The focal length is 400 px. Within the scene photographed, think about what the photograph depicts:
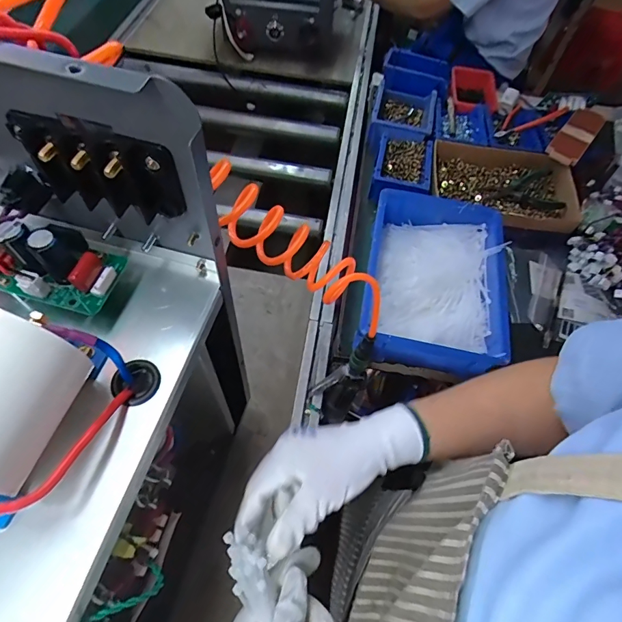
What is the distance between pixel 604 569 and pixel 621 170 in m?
0.932

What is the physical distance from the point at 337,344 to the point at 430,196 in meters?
0.306

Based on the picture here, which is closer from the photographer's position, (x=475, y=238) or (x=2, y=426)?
(x=2, y=426)

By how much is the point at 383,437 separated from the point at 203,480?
11.45 inches

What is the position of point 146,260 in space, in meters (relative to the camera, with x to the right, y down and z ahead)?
(-0.125, -0.039, 0.303)

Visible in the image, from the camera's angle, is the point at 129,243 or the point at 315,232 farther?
the point at 315,232

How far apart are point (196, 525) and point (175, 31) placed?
1305mm

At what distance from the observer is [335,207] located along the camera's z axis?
0.793 m

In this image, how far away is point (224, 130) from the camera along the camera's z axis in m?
1.056

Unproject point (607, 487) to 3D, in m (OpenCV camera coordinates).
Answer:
(0.143, 0.085, 0.192)

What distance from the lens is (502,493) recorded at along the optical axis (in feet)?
0.779

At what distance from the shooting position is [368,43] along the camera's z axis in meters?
1.137

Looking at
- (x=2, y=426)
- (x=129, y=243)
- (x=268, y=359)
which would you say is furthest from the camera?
(x=268, y=359)

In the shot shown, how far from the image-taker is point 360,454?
1.071 feet

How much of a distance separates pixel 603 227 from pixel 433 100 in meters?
0.414

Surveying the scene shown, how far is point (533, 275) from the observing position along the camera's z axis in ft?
2.346

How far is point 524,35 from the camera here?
113.5 cm

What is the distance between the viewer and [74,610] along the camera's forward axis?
0.669 ft

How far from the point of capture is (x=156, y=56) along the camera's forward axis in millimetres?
1073

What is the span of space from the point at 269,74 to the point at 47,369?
1088mm

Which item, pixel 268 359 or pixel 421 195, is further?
pixel 421 195

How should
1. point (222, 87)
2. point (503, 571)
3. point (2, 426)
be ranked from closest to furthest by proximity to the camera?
1. point (2, 426)
2. point (503, 571)
3. point (222, 87)

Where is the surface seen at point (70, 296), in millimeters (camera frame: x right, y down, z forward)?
(-155, -9, 256)
